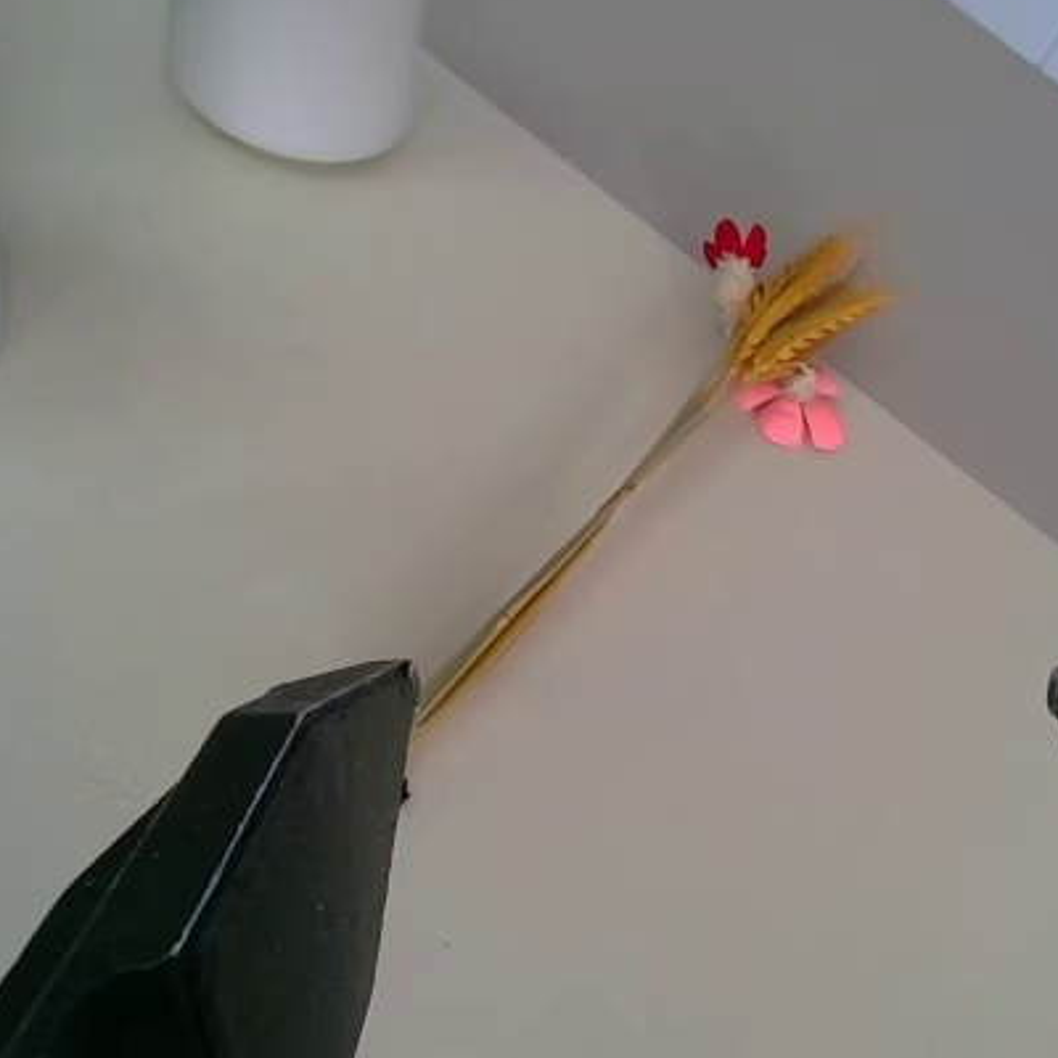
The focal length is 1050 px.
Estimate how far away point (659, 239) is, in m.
0.437
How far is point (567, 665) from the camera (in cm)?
29.8
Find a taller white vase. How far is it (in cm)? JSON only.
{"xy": [292, 51], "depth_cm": 32.1}
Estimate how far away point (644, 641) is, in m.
0.314
